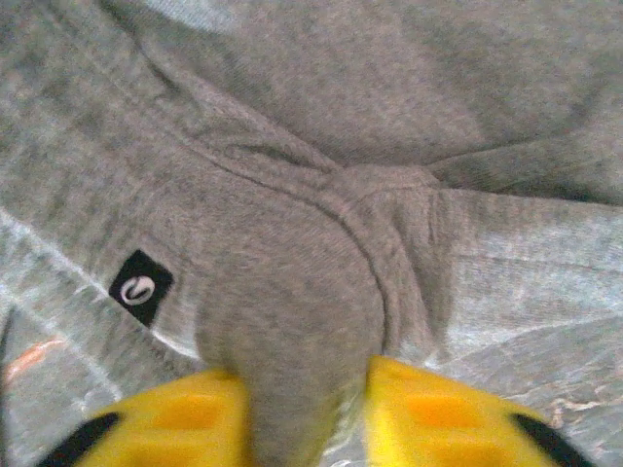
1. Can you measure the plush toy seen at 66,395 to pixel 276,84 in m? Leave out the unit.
not in frame
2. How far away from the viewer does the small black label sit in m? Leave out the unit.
0.11
